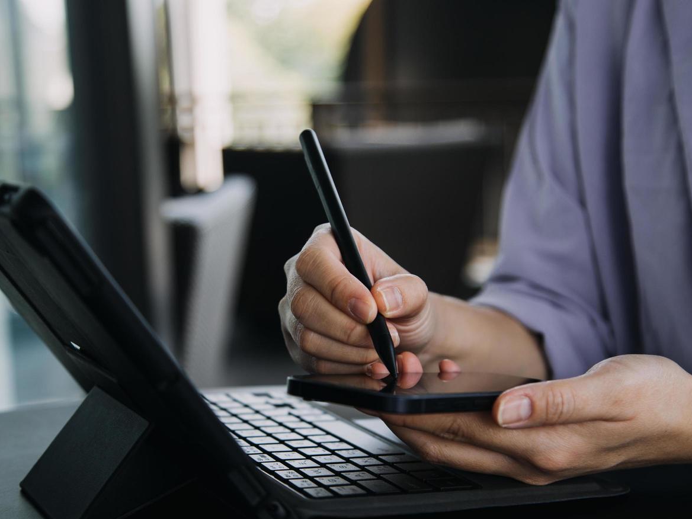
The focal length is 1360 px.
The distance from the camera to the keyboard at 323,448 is 813mm.
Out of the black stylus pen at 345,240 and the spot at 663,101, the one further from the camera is the spot at 663,101.
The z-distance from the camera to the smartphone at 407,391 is 727mm.
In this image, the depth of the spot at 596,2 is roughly 1113mm.
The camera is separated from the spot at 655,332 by 1080mm.
